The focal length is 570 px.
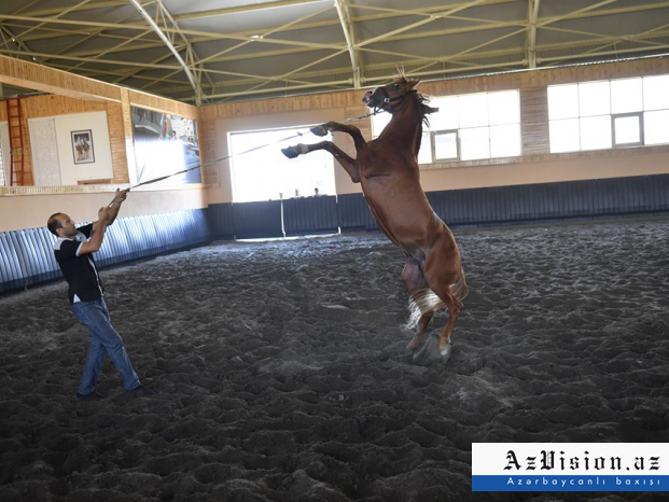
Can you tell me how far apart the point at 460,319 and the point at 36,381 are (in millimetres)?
3891

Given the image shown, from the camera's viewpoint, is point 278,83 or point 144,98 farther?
point 278,83

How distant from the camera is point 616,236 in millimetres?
11711

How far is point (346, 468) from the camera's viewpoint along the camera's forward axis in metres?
2.82

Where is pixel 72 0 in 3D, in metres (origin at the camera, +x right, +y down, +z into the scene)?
(-7.09, -6.78, 15.28)

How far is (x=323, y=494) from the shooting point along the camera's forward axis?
258cm

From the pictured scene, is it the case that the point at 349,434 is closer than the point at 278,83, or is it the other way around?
the point at 349,434

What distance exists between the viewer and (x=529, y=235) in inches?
528

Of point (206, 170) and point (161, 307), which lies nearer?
point (161, 307)

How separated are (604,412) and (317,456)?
1.68 meters

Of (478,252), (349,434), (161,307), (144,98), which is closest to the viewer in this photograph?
(349,434)

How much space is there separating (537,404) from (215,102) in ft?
58.6

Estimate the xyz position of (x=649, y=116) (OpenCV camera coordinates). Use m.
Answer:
(8.98, -3.83, 16.43)

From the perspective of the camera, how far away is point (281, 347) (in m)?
5.16

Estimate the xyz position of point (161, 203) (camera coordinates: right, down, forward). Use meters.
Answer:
(-4.81, -1.33, 15.69)

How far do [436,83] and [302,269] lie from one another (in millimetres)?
9754

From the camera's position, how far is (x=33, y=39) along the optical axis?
57.7 ft

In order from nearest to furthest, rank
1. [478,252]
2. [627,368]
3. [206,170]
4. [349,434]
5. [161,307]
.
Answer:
[349,434] → [627,368] → [161,307] → [478,252] → [206,170]

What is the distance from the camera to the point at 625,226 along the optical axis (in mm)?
13759

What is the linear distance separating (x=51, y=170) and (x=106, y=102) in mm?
3346

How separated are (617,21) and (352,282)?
13.7 m

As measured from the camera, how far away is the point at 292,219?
58.9 ft

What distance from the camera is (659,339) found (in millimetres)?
4572
